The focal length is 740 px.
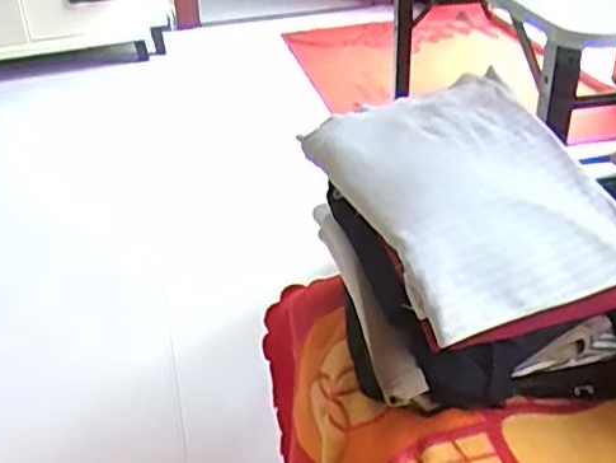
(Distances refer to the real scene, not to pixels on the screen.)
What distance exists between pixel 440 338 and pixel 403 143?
17.6cm

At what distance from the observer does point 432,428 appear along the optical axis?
59.4cm

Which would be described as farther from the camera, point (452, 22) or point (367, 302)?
point (452, 22)

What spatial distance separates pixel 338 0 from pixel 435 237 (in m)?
2.47

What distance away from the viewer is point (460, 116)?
0.64 metres

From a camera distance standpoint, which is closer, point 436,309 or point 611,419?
point 436,309

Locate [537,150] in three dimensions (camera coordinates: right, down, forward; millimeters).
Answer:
(187, -66, 603)

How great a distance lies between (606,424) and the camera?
0.59 m

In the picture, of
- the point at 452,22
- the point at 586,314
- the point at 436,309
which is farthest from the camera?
the point at 452,22

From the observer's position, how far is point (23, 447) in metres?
1.10

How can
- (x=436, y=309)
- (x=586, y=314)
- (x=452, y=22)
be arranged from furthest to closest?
(x=452, y=22)
(x=586, y=314)
(x=436, y=309)

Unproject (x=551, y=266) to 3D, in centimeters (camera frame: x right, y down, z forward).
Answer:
(18.1, 2.6, 55.1)

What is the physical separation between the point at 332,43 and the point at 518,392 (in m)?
1.90

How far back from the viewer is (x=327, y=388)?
66.7cm

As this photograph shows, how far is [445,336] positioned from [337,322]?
0.21 meters

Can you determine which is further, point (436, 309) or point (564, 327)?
point (564, 327)

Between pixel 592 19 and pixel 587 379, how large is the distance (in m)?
0.60

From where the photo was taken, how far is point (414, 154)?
0.59 meters

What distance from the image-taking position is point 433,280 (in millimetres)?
523

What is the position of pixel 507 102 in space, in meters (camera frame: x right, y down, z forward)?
(0.174, -0.112, 0.645)

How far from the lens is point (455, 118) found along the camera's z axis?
641 millimetres

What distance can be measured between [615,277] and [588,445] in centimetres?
13.5

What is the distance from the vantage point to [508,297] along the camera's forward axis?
0.54m
